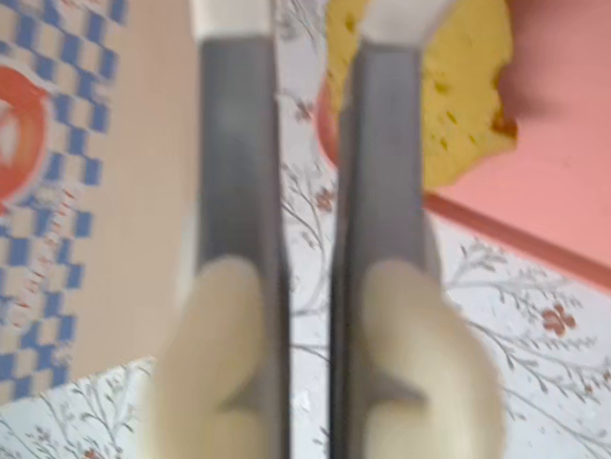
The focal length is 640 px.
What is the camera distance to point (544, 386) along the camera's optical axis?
29.8 centimetres

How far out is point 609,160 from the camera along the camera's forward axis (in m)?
0.286

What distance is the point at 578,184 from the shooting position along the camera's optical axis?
29.2 centimetres

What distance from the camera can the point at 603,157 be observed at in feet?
0.942

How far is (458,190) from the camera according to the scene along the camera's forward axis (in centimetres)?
31.9

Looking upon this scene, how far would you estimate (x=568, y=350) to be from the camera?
29.4 centimetres

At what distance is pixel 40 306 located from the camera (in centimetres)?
28.1

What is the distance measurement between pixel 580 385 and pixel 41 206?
0.827 ft

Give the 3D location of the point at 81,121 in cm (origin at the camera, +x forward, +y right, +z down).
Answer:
(28.1, -9.8, -4.4)

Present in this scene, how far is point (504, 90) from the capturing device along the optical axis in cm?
30.9

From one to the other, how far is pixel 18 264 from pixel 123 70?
0.094 m

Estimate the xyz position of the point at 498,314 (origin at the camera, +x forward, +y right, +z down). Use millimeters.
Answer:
(310, 95, 39)

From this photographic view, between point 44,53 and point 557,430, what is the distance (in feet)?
0.899

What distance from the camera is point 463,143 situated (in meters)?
0.289

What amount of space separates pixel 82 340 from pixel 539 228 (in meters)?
0.222

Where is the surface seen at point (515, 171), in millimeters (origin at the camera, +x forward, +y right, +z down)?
(306, 101, -25)
